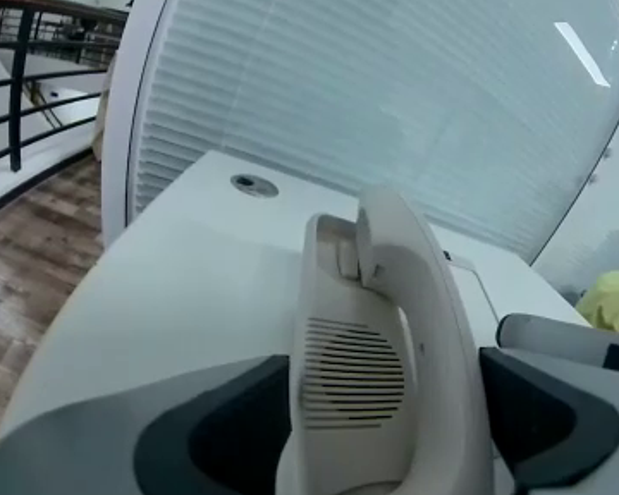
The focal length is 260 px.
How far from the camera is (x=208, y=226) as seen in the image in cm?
25.6

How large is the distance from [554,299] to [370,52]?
630mm

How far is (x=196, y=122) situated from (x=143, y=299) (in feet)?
1.132

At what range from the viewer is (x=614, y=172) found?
43.8 centimetres

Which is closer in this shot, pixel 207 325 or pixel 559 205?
pixel 207 325

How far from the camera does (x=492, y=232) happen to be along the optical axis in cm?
55.5

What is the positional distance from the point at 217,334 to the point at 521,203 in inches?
27.50

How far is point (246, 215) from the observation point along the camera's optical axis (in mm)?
295

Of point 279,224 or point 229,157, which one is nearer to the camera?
point 279,224

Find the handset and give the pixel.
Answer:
(441,466)

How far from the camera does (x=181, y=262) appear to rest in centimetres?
20.6

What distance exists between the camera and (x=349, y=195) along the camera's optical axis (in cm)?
49.1

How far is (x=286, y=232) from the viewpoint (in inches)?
11.52

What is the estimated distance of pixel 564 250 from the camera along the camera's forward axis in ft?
1.977

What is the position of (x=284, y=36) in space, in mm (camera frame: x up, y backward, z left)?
(318, -333, 56)

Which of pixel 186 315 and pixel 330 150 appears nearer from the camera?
pixel 186 315

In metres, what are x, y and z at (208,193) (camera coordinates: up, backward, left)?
(0.061, -0.303, 0.119)

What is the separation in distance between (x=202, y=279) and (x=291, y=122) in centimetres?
31.7
